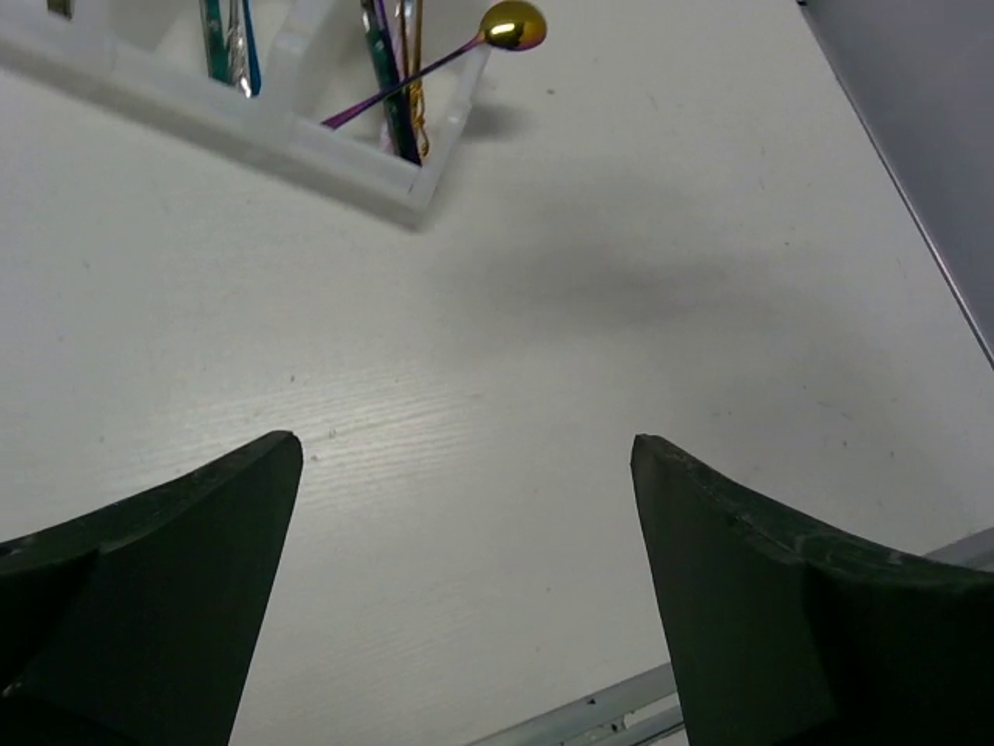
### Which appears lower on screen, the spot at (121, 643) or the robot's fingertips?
the spot at (121, 643)

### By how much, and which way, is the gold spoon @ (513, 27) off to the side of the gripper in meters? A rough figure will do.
right by 0.02 m

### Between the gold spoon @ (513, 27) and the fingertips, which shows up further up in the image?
the gold spoon @ (513, 27)

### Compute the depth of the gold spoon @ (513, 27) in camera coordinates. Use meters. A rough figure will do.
approximately 0.44 m

